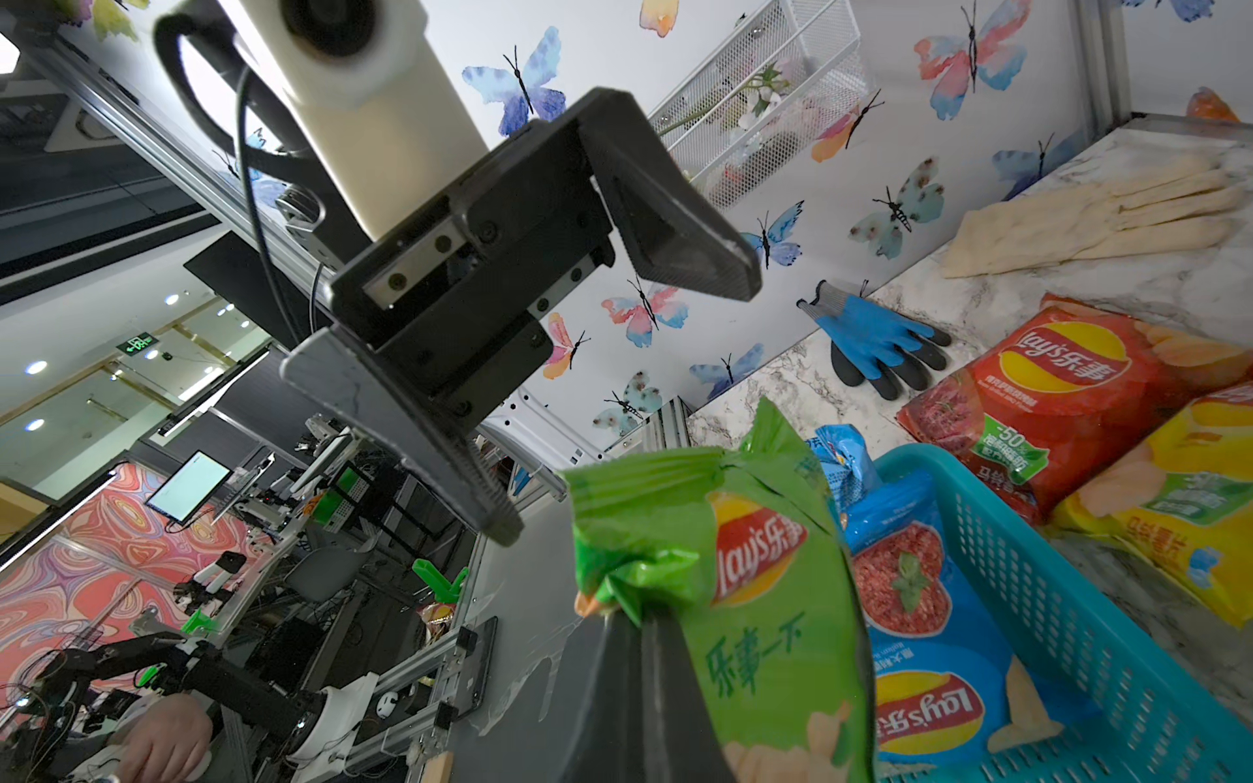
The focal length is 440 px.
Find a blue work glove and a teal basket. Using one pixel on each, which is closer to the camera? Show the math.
Blue work glove: pixel (876, 338), depth ≈ 58.8 cm
Teal basket: pixel (1133, 752), depth ≈ 26.7 cm
Comparison: 26.7 < 58.8
Closer to the camera: teal basket
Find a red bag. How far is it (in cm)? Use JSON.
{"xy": [1051, 406], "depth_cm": 35.9}
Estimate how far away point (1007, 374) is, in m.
0.40
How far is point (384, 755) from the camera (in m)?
0.72
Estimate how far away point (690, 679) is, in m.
0.07
